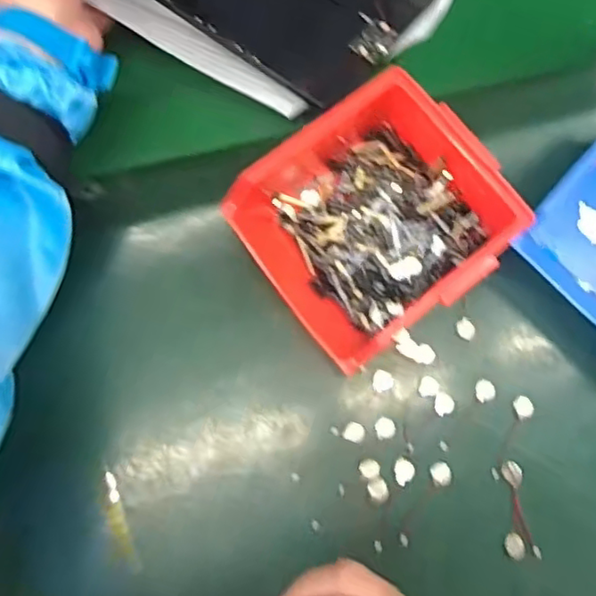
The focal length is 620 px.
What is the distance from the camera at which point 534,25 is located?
0.453 metres

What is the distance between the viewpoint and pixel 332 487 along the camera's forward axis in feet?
1.232

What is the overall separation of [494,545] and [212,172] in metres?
0.274

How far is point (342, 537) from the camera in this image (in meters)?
0.371

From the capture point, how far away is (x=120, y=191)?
1.322ft

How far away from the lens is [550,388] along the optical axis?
37.5 cm

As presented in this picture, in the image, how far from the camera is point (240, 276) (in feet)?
1.340

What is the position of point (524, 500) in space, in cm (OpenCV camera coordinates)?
(13.0, 11.0, 36.9)

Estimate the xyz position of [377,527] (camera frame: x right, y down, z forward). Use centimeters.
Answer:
(4.6, 12.1, 36.9)

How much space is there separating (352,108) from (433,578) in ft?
0.857

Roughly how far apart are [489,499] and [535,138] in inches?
8.85

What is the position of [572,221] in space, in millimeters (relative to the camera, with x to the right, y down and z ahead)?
(180, -52, 389)

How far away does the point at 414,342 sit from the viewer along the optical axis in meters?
0.383

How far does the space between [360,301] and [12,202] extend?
194 mm

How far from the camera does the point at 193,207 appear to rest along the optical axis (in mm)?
408

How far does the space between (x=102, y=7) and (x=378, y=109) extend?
185mm

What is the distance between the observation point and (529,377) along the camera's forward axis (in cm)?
37.7

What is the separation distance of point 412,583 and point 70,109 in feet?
1.038
